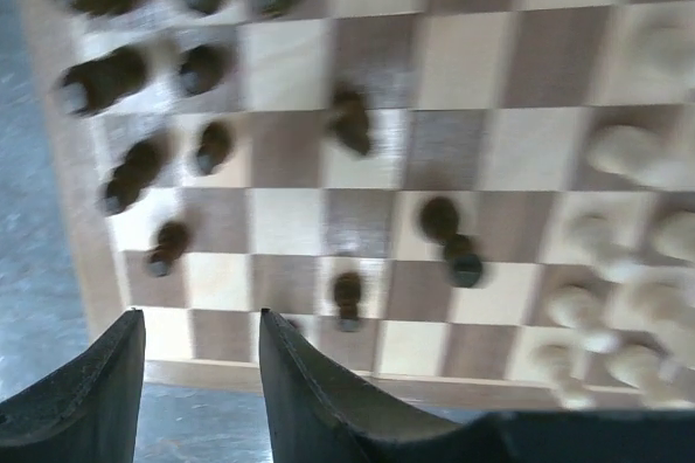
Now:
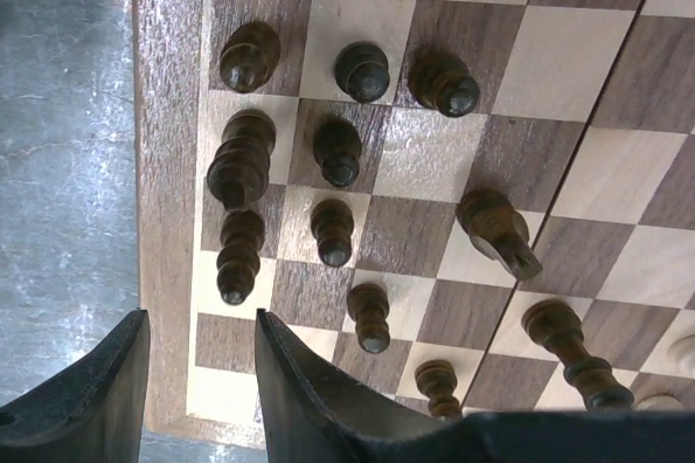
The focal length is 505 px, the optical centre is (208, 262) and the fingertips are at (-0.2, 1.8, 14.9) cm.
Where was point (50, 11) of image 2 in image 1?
out of view
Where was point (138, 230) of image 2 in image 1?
[64, 185]
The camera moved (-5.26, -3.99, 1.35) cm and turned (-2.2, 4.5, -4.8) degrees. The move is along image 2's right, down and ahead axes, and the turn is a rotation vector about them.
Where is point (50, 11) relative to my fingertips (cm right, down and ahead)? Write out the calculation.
In image 1: out of view, so can't triangulate
Estimated depth ≈ 18.5 cm
Right of the camera = (x - centre x) · depth / focal length = (50 - 208) · 18.5 / 505 = -5.8 cm
Down from the camera = (y - centre y) · depth / focal length = (11 - 262) · 18.5 / 505 = -9.2 cm
Offset = (right, down, depth) - fingertips = (-5.8, -9.2, 18.5) - (-0.2, 1.8, 14.9) = (-5.6, -11.0, 3.6) cm
Between the fingers? no
